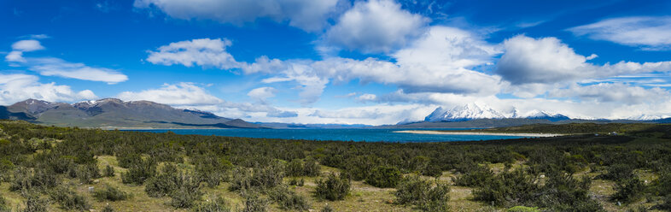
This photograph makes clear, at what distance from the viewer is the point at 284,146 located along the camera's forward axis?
30.4 meters

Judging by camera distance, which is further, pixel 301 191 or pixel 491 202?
pixel 301 191

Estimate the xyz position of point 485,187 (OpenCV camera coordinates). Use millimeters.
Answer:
(5394, 2935, 11039)

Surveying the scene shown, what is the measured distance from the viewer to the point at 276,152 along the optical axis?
79.2ft

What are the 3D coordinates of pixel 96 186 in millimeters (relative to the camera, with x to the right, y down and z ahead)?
(-9284, 3139, 11930)

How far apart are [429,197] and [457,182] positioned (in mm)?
4906

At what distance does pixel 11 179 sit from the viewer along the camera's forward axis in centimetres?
1151

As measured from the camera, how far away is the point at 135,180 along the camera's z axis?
12695 mm

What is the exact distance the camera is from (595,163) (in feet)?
66.7

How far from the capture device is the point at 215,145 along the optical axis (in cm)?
2648

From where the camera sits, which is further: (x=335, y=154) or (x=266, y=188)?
(x=335, y=154)

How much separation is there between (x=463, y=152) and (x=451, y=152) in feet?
3.30

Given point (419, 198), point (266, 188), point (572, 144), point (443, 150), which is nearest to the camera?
point (419, 198)

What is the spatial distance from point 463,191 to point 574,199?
14.0 ft

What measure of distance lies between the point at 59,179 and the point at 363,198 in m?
11.8

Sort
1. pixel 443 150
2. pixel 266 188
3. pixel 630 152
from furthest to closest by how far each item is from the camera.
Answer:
pixel 443 150 > pixel 630 152 > pixel 266 188

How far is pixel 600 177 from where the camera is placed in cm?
1439

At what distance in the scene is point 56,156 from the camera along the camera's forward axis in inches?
626

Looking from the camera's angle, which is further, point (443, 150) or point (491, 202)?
point (443, 150)

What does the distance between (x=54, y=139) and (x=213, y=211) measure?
2677 cm

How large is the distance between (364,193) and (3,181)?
13.9 meters

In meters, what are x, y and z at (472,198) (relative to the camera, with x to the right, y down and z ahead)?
(4.96, 3.35, 11.09)

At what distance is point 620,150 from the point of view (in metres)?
24.3
